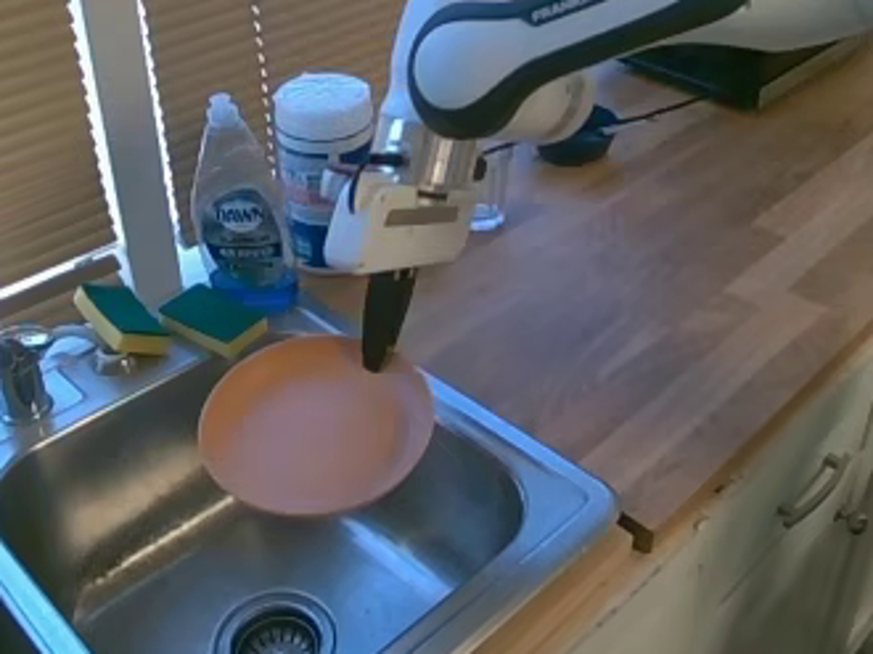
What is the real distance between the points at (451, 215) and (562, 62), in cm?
27.5
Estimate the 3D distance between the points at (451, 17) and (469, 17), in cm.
1.7
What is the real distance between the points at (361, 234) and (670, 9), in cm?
29.7
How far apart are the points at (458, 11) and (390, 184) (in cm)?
15.9
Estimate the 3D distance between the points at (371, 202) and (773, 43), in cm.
32.3
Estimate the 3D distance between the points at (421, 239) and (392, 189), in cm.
8.5
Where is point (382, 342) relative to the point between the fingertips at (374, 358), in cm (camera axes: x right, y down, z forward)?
0.8, -1.7, -1.7
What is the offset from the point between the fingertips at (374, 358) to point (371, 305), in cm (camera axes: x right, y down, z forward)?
-0.2, -5.0, -1.9
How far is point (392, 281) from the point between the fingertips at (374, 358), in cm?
8.1
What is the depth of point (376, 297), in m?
0.93
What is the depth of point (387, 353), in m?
0.95
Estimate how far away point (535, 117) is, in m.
0.80
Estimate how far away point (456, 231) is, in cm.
99.2
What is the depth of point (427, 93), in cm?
77.5
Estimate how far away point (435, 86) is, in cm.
76.9
